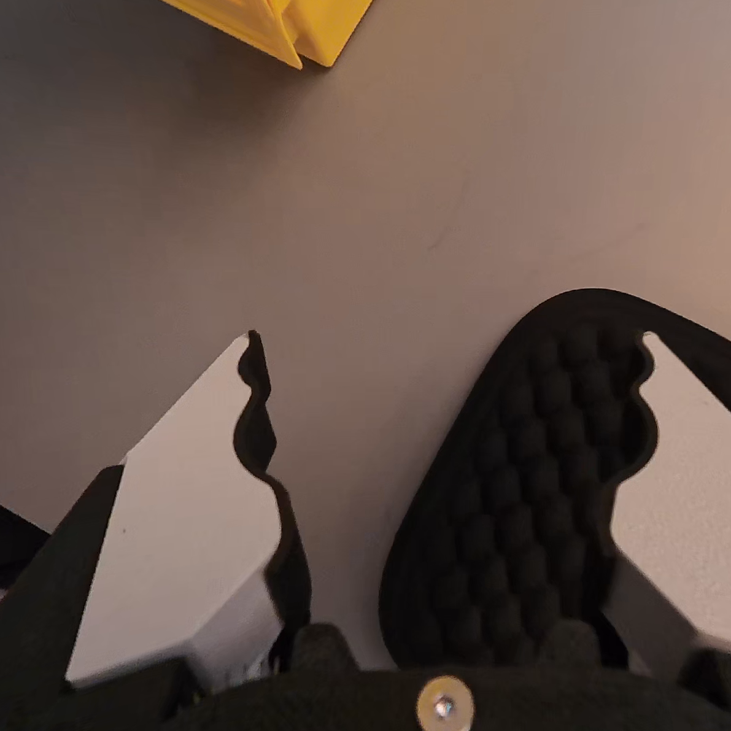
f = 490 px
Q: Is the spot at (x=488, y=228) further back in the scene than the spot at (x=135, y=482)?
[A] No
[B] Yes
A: B
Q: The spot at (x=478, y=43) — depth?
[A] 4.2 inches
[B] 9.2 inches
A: B
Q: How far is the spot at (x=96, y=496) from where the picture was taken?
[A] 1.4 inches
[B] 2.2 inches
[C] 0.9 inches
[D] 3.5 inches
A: D
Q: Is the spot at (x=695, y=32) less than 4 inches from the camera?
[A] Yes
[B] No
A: B
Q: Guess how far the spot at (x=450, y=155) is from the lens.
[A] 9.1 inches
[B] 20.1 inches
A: A
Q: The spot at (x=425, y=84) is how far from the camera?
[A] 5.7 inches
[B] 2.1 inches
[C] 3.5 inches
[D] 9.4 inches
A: D
